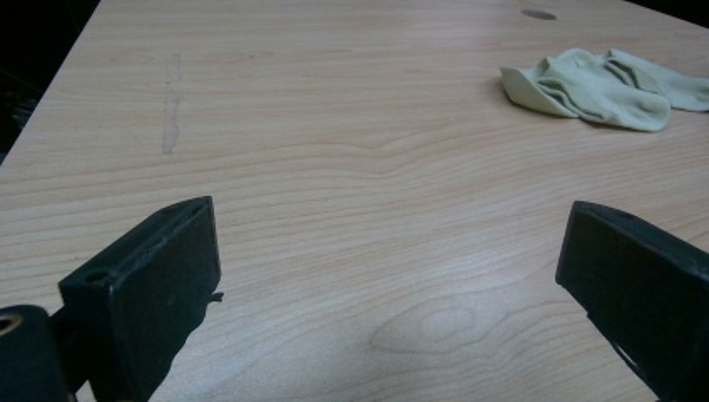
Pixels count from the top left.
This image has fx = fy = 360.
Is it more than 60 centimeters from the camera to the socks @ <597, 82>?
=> no
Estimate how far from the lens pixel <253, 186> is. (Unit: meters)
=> 0.193 meters
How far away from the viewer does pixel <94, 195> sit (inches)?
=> 7.0 inches
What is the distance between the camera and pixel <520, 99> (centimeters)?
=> 28.3 centimeters
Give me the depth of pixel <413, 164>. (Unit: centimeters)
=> 21.8 centimeters
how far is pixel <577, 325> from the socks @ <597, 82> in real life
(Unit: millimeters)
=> 247 millimeters
